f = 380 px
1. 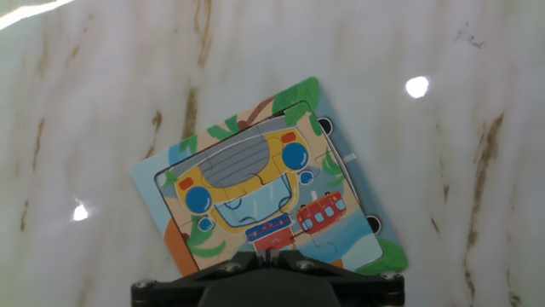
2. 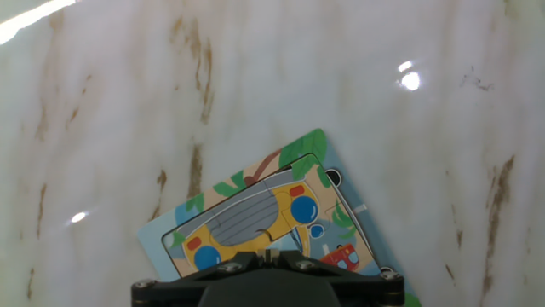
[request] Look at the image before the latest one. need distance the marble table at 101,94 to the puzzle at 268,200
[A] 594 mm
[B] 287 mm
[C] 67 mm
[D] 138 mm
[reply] [D] 138 mm
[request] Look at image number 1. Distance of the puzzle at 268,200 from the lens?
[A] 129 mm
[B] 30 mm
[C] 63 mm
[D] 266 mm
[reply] [D] 266 mm
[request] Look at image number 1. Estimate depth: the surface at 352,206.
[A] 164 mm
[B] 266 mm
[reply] [B] 266 mm
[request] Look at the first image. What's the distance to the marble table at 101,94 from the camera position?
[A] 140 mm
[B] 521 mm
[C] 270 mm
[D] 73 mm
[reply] [C] 270 mm
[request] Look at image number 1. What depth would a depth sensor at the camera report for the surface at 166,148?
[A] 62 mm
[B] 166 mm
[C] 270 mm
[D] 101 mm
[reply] [C] 270 mm
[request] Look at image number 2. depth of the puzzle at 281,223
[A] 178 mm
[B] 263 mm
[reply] [B] 263 mm
